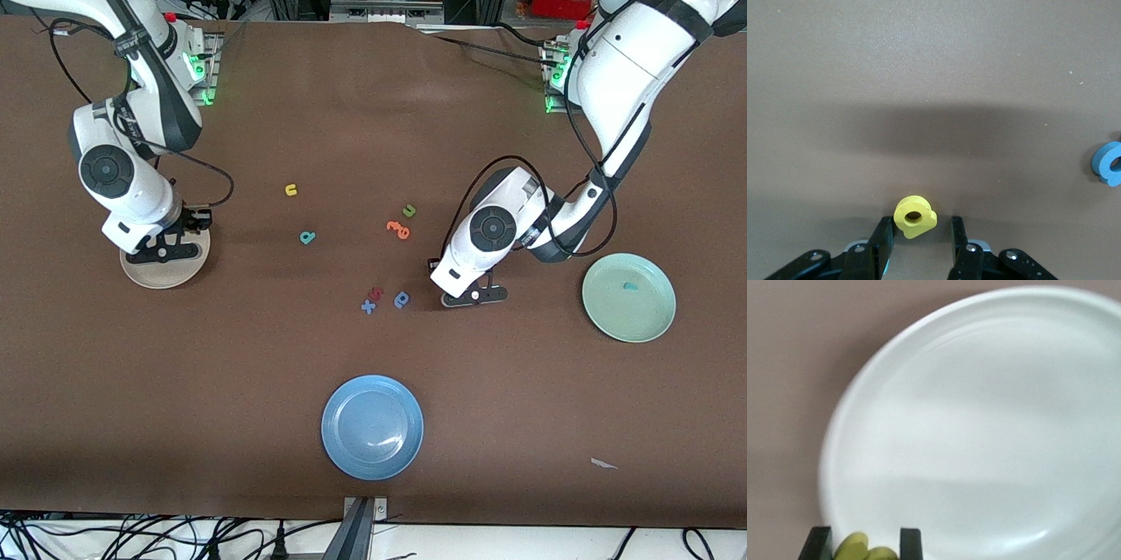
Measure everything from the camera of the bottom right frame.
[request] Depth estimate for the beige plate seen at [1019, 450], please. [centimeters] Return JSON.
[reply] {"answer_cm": 25.4}
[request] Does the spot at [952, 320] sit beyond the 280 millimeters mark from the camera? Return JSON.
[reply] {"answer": false}
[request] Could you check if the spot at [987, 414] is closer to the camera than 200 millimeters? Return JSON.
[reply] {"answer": false}
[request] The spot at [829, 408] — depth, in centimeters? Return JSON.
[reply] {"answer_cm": 23.6}
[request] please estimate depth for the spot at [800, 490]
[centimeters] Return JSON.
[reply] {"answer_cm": 25.2}
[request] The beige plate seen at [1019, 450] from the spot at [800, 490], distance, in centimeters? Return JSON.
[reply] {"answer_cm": 12.7}
